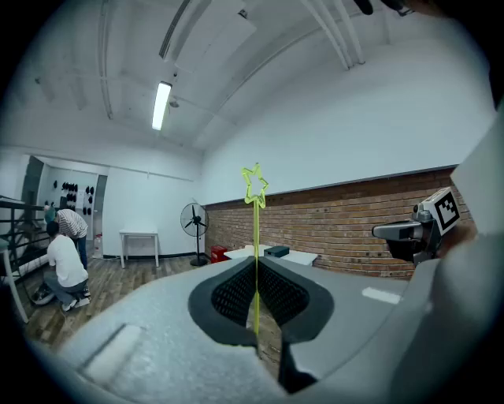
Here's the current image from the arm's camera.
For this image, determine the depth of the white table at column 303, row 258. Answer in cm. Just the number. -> 101.1
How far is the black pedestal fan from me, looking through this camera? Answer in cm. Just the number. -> 257.6
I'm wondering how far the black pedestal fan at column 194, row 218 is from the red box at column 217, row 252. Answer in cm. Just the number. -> 106.8
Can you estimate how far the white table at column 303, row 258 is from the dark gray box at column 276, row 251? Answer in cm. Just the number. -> 27.2
